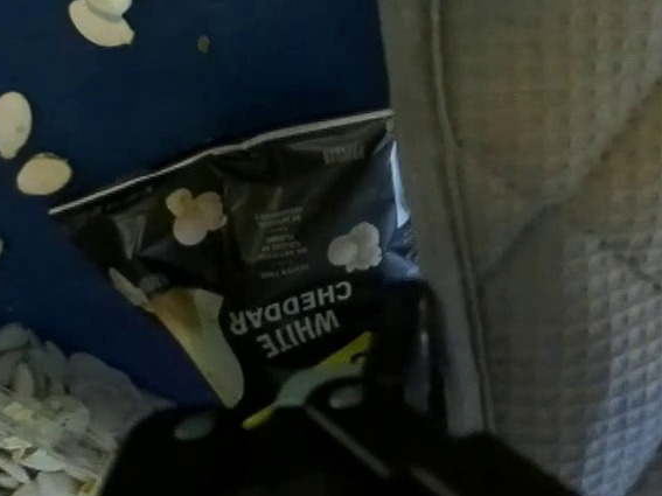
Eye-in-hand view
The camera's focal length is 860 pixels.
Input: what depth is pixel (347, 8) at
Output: around 29.4 cm
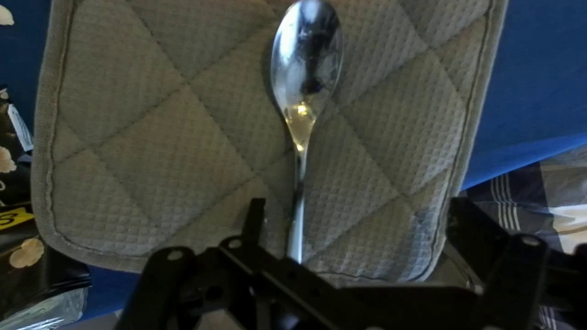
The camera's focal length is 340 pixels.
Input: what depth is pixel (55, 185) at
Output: around 14.8 cm
